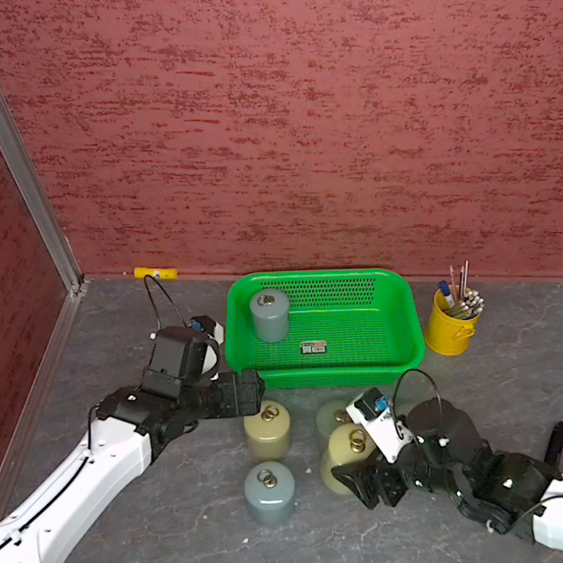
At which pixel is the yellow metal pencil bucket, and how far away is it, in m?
(449, 334), 1.048 m
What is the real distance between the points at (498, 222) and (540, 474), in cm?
72.0
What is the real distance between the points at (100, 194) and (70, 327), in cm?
29.8
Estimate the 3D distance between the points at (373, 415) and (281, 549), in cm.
32.9
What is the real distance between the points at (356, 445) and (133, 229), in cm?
72.5
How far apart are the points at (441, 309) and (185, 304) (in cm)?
56.1
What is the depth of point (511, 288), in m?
1.227
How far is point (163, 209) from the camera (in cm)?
112.5
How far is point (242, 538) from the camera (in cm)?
86.1
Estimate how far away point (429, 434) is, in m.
0.587
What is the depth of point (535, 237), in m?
1.187
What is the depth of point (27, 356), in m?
1.083
